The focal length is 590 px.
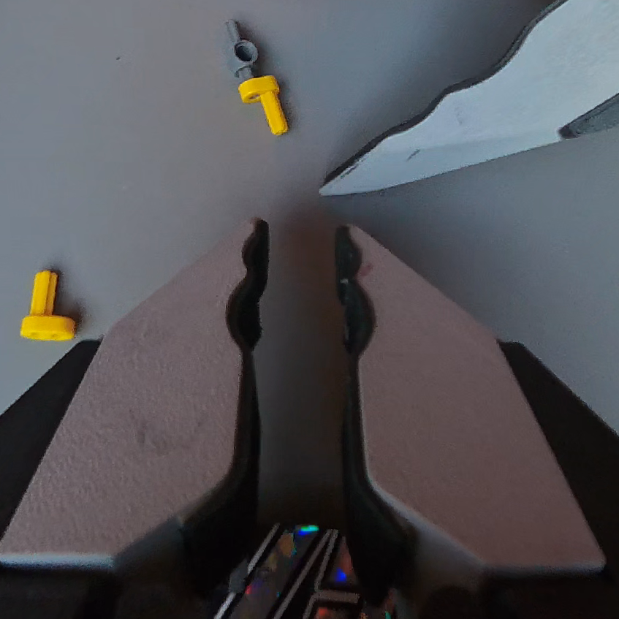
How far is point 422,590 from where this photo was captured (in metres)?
0.07

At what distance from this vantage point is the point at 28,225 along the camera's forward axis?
0.14 m

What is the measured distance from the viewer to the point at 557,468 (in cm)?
7.5

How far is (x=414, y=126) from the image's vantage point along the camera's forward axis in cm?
14.8

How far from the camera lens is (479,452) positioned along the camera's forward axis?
0.08m

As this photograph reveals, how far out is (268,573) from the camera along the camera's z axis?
0.13 meters

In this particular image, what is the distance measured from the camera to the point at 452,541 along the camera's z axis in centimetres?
6.7

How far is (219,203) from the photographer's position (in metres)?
0.16

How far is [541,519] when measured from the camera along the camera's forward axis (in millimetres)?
69
